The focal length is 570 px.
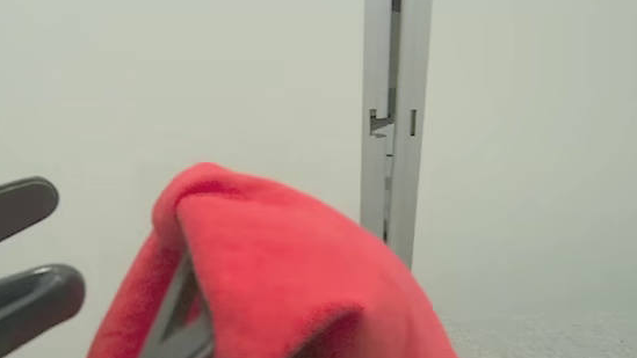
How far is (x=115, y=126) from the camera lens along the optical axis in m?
0.761

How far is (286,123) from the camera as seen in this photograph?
2.555ft

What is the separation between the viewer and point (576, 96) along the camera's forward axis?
2.602 feet

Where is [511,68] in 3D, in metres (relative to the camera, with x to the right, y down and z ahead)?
(0.236, -0.137, 0.779)

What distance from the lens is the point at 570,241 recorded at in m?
0.843

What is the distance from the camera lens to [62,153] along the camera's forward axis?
0.764m

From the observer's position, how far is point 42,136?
75.6 centimetres

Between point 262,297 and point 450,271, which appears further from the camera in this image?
point 450,271

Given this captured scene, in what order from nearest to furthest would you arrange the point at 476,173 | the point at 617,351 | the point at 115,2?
the point at 617,351 < the point at 115,2 < the point at 476,173

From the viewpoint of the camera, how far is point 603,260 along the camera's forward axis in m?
0.853

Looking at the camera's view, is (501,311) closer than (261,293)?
No

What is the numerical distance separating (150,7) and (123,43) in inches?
2.32

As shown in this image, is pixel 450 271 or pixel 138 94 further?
pixel 450 271

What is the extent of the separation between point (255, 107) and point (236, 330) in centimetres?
70.9

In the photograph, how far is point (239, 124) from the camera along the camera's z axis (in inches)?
30.50

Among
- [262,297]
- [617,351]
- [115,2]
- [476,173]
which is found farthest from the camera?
[476,173]

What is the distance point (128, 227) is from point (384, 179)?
0.370 m

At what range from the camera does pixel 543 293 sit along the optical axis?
0.862m

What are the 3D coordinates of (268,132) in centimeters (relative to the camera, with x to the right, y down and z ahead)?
(-6.9, -6.2, 78.0)

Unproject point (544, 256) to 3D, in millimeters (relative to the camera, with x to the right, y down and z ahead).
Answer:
(304, 109, 847)

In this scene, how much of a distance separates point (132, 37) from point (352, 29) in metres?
0.285

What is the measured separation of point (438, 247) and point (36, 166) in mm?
579

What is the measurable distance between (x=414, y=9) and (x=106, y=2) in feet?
1.290
